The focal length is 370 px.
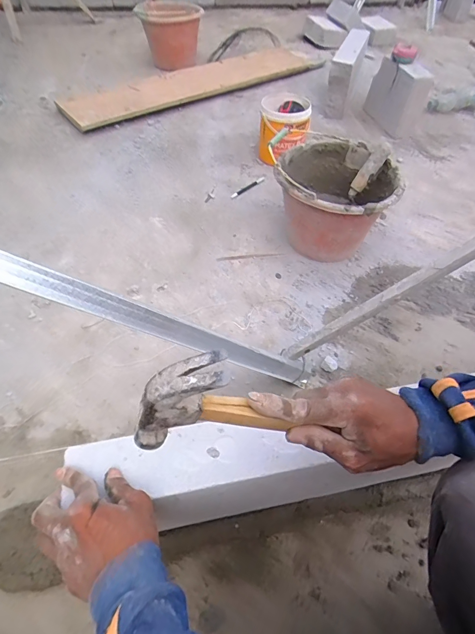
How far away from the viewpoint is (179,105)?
4.847ft

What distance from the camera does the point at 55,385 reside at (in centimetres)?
71.3

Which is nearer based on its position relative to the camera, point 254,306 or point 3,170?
point 254,306

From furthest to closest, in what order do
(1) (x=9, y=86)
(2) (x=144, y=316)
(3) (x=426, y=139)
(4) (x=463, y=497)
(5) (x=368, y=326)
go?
(1) (x=9, y=86)
(3) (x=426, y=139)
(5) (x=368, y=326)
(2) (x=144, y=316)
(4) (x=463, y=497)

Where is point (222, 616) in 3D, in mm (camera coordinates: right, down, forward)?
(-21, 409, 503)

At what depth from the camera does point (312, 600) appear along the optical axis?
1.691 feet

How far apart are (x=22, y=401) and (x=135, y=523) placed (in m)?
0.483

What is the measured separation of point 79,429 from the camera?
66.0 centimetres

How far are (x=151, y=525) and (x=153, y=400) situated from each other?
0.145m

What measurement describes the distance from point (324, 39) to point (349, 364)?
2.014 meters

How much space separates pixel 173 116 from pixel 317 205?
3.184 feet

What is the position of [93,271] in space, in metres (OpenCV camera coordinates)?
(-0.349, -0.110, 0.895)

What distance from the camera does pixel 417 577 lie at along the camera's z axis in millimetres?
534

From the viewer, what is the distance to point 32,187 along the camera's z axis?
1.114 metres

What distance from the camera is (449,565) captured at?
0.947 feet

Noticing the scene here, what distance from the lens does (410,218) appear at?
109.1cm

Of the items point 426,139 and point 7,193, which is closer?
point 7,193

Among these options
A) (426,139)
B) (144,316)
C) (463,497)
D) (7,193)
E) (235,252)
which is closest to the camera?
(463,497)

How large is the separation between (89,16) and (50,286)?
2633 millimetres

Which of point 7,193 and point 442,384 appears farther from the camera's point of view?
point 7,193

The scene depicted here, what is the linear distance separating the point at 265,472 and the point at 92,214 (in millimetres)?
907

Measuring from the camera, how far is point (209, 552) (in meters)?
0.543

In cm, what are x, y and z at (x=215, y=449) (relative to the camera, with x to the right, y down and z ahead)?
(-2.6, 15.4, 42.9)
